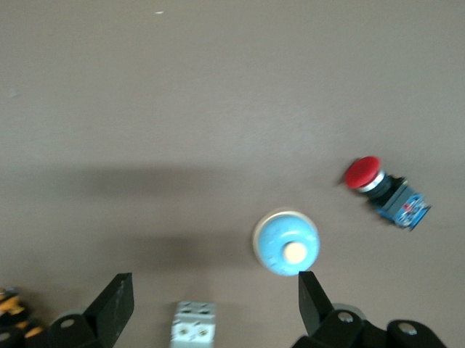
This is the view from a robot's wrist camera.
From the look of it, the red-capped button is 10.5 in from the camera.
The red-capped button is approximately 1.5 in in width.
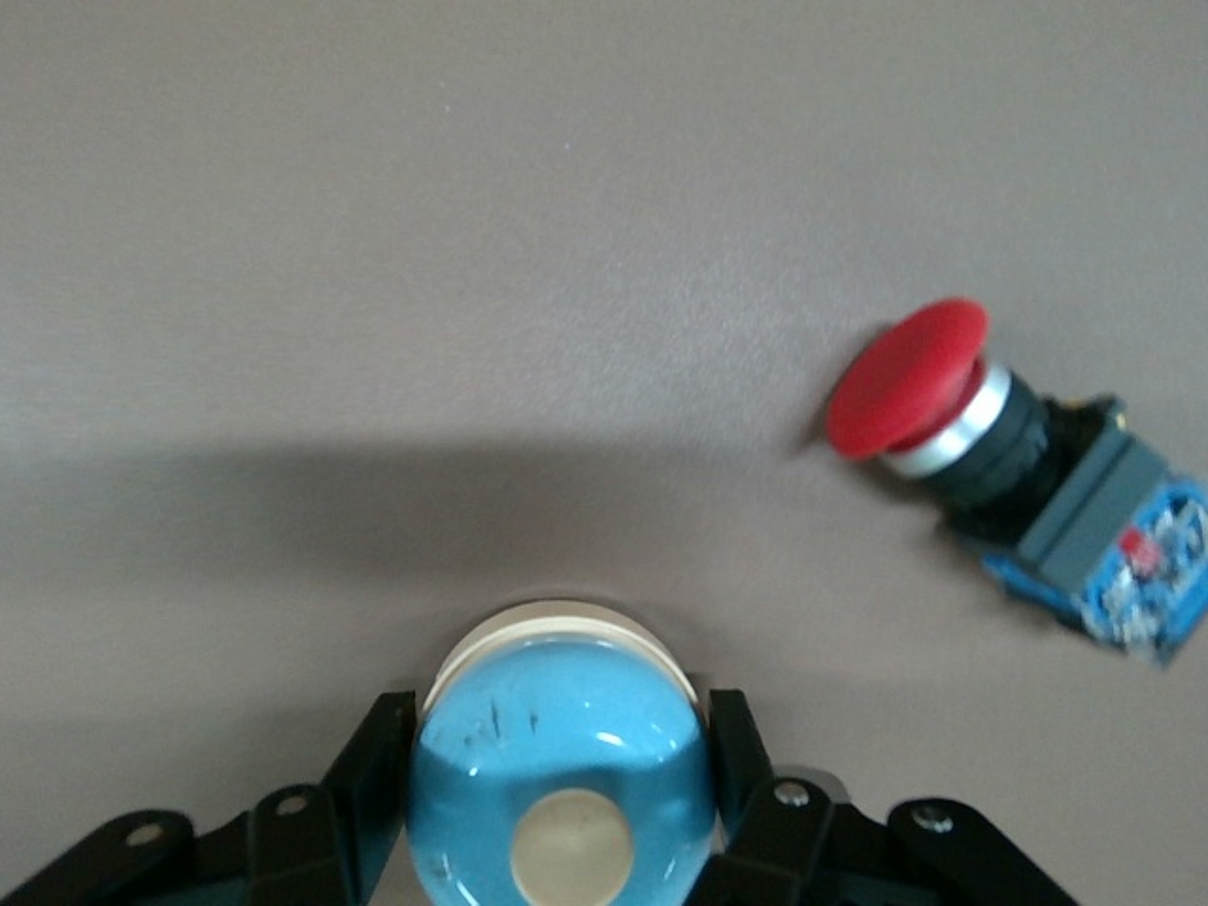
From the look of it, the red-capped button is 5.3 in from the camera.
